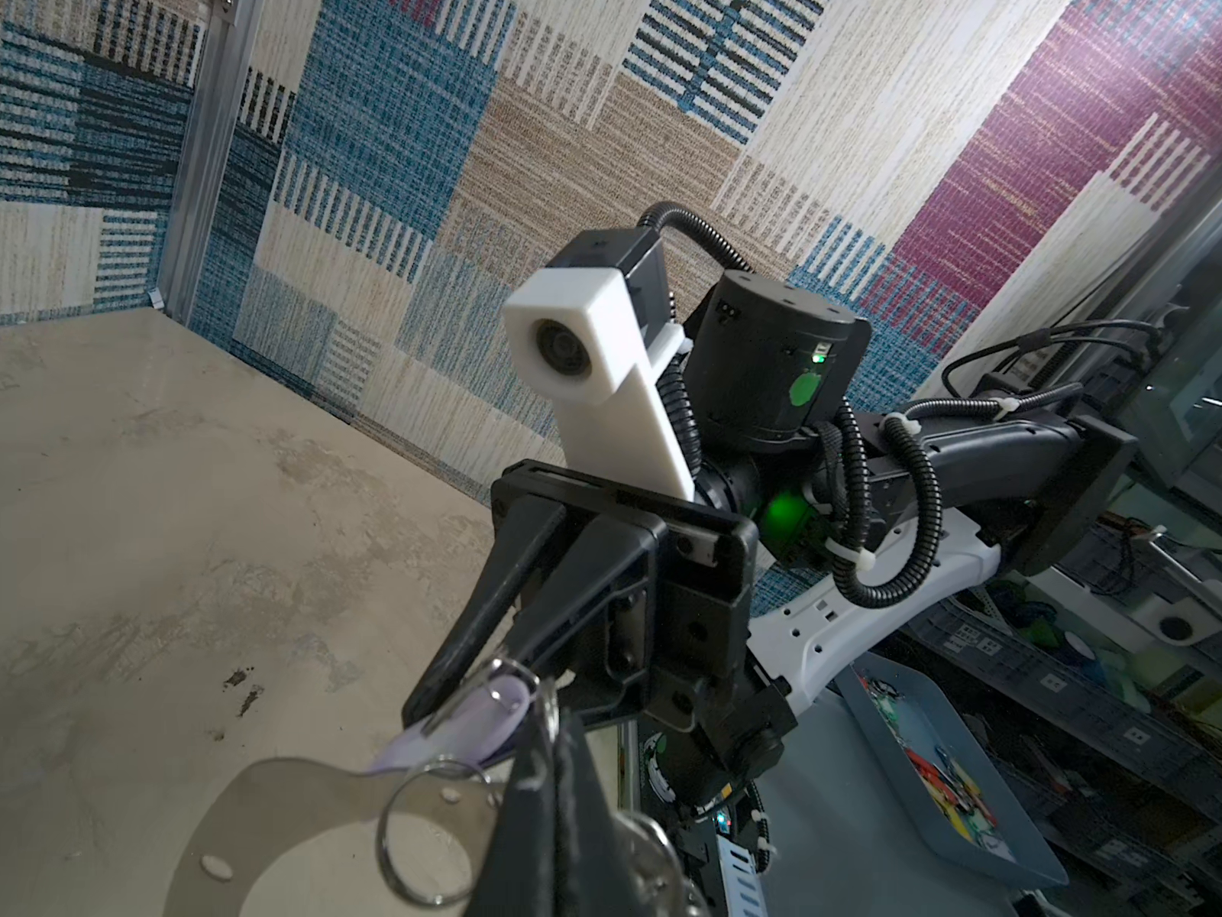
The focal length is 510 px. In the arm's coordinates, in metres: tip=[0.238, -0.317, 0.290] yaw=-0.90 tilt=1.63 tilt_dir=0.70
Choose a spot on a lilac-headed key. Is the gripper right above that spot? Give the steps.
Lilac-headed key: at (472, 728)
Going straight down, the gripper lands: below the image
Error right in the image ≈ -0.006 m
Error up in the image ≈ 0.023 m
Image right, in the arm's axes = (cos(yaw), sin(yaw)) = (cos(-0.90), sin(-0.90)) = (0.622, -0.783)
Image up, in the arm's axes = (-sin(yaw), cos(yaw)) = (0.783, 0.622)
Move = error right × image right + error up × image up = -0.006 × (0.622, -0.783) + 0.023 × (0.783, 0.622) = (0.014, 0.019) m
New position = tip + move = (0.238, -0.317) + (0.014, 0.019) = (0.252, -0.298) m
Length of the move = √(0.014² + 0.019²) = 0.024 m
Lined up (within 0.02 m)? 0.024 ≥ 0.02, so no
